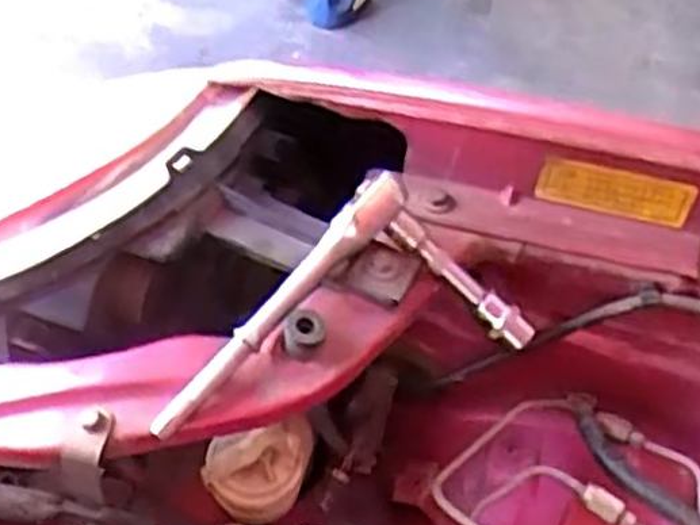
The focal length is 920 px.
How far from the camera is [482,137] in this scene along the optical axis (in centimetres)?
49.2

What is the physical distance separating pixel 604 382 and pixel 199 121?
0.283 m

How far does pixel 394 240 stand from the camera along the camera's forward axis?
18.61 inches

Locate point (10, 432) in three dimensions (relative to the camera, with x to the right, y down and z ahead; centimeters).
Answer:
(-16.9, 8.4, 44.1)

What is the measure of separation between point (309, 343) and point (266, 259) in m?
0.056

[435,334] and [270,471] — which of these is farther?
[435,334]

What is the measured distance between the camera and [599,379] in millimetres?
556

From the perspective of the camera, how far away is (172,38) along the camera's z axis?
2098mm

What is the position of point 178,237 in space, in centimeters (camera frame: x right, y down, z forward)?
(-8.8, -1.3, 46.4)

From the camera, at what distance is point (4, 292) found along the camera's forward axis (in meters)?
0.459

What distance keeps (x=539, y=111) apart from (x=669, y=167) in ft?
0.230

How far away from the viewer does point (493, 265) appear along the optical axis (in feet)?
1.667

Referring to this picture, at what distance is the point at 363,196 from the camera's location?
0.466 meters

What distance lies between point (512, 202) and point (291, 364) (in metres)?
0.160

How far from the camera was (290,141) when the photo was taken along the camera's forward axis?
0.513 metres

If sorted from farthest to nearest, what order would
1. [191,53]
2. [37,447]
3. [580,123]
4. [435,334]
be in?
[191,53] → [435,334] → [580,123] → [37,447]

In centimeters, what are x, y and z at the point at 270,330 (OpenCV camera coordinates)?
(-3.9, 3.3, 44.3)

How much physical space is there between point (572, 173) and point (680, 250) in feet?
0.230

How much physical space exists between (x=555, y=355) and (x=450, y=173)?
129mm

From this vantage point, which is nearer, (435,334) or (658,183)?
(658,183)

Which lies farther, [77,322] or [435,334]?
[435,334]

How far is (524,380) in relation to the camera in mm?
579

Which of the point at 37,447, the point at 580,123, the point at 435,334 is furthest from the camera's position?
the point at 435,334
